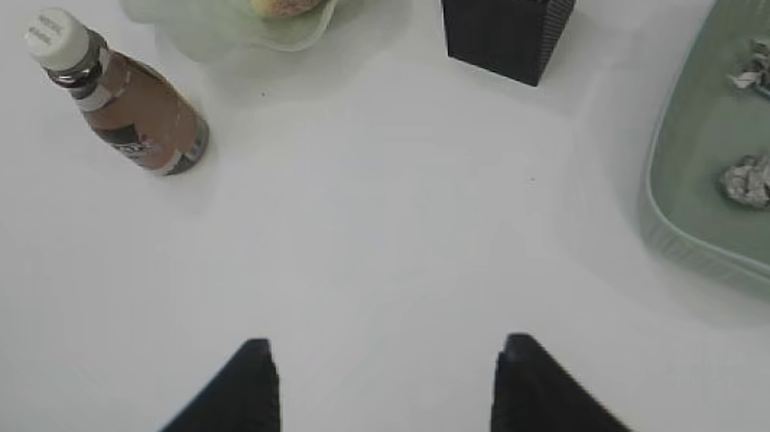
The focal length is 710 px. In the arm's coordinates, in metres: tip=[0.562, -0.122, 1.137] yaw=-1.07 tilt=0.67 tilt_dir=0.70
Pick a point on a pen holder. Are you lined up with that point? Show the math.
Pen holder: at (506, 33)
Going straight down, the gripper lands at: (457, 365)
Error right in the image ≈ 0.041 m
Error up in the image ≈ 0.210 m
Image right, in the arm's axes = (cos(yaw), sin(yaw)) = (cos(-1.07), sin(-1.07)) = (0.480, -0.877)
Image up, in the arm's axes = (-sin(yaw), cos(yaw)) = (0.877, 0.480)
Move = error right × image right + error up × image up = 0.041 × (0.480, -0.877) + 0.210 × (0.877, 0.480) = (0.204, 0.065) m
Target = tip + move = (0.562, -0.122) + (0.204, 0.065) = (0.766, -0.057) m
Length of the move = √(0.204² + 0.065²) = 0.214 m
Lined up (within 0.02 m)? 0.214 ≥ 0.02, so no
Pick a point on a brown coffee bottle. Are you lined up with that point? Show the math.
Brown coffee bottle: at (133, 109)
Going straight down, the gripper lands at: (457, 365)
Error right in the image ≈ -0.196 m
Error up in the image ≈ 0.161 m
Image right, in the arm's axes = (cos(yaw), sin(yaw)) = (cos(-1.07), sin(-1.07)) = (0.480, -0.877)
Image up, in the arm's axes = (-sin(yaw), cos(yaw)) = (0.877, 0.480)
Move = error right × image right + error up × image up = -0.196 × (0.480, -0.877) + 0.161 × (0.877, 0.480) = (0.047, 0.249) m
Target = tip + move = (0.562, -0.122) + (0.047, 0.249) = (0.609, 0.127) m
Length of the move = √(0.047² + 0.249²) = 0.253 m
Lined up (within 0.02 m)? 0.253 ≥ 0.02, so no
